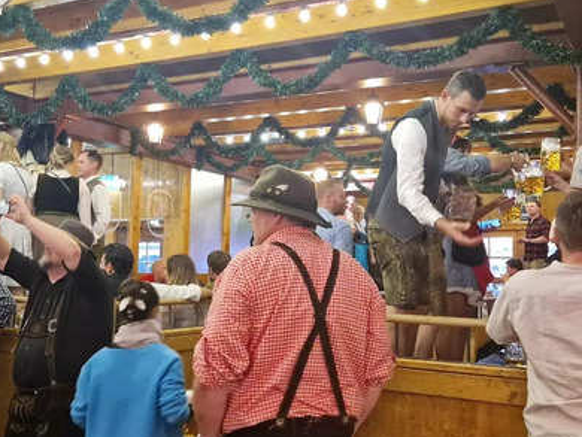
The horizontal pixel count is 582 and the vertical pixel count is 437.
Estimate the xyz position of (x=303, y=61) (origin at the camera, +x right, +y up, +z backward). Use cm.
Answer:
(15, 183, -766)

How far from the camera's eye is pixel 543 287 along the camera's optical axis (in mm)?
2198

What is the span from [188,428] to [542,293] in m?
3.07

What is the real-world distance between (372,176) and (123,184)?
5.66 meters

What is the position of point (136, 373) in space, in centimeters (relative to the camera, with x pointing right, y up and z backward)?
(-60, -60, -253)

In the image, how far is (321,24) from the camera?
6497mm

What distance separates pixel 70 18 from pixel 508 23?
4.51 metres

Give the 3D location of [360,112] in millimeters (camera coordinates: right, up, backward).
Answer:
(936, 1434, -8880)

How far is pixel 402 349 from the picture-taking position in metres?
3.36

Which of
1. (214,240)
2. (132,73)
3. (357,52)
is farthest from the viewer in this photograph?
(214,240)

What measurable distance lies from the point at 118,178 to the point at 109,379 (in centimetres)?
929

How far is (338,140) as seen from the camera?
1179 centimetres

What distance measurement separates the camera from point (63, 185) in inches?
186

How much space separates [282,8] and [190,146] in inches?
192

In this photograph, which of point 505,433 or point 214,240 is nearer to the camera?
point 505,433

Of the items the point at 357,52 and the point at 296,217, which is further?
the point at 357,52

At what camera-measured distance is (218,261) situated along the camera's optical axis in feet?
19.9

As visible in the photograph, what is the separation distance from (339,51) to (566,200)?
4.26 meters

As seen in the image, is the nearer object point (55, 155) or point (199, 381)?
point (199, 381)

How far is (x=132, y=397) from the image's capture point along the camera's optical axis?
2504 millimetres

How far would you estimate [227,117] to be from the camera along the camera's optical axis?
10.4 metres

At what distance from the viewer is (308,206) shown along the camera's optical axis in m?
2.17

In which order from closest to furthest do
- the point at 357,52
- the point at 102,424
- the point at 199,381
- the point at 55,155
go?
1. the point at 199,381
2. the point at 102,424
3. the point at 55,155
4. the point at 357,52
